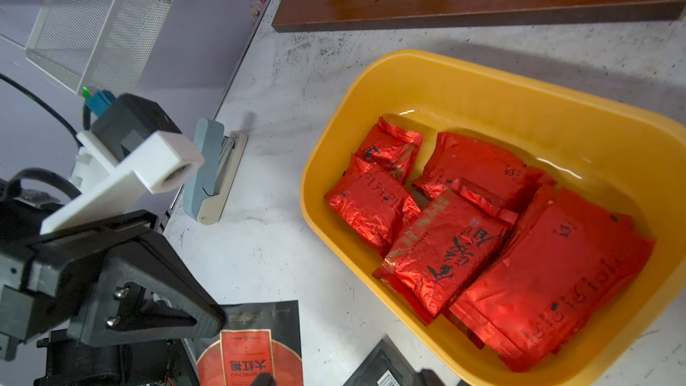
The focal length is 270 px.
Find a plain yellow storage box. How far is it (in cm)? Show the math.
Location: (612, 149)
Edges: (369, 66), (651, 322)
Span in pixels = √((651 − 369)² + (322 − 66)²) = 381 px
Real span ≈ 24.1 cm
Depth = focal length × real span / span in pixels = 270 × 24.1 / 381 = 17.1 cm
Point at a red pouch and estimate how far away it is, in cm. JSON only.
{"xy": [567, 264], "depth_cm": 15.6}
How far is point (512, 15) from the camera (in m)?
0.235
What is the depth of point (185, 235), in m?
0.496
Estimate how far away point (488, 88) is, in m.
0.191
